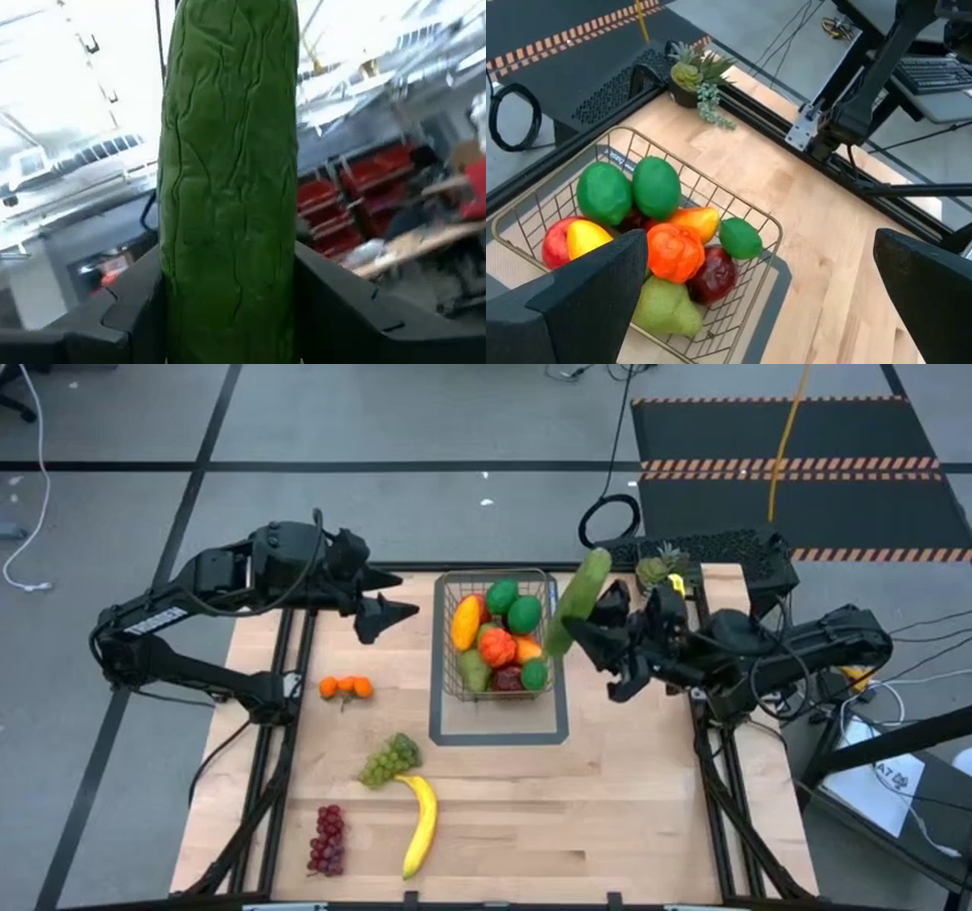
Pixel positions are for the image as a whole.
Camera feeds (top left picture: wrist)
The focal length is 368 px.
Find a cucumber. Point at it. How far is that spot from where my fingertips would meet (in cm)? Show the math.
Where the fingertips would meet: pixel (225, 255), depth ≈ 10.9 cm
Cucumber: pixel (228, 179), depth ≈ 8.0 cm
Forward = object depth - fingertip depth = 8.0 - 10.9 = -2.9 cm
Right of the fingertips ≈ -0.2 cm
Down from the fingertips ≈ -2.1 cm
Total distance = √(forward² + right² + down²) = √((-2.9)² + (-0.2)² + (-2.1)²) = 3.6 cm
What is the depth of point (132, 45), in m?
3.055
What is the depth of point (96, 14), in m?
2.612
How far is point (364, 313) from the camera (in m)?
0.063
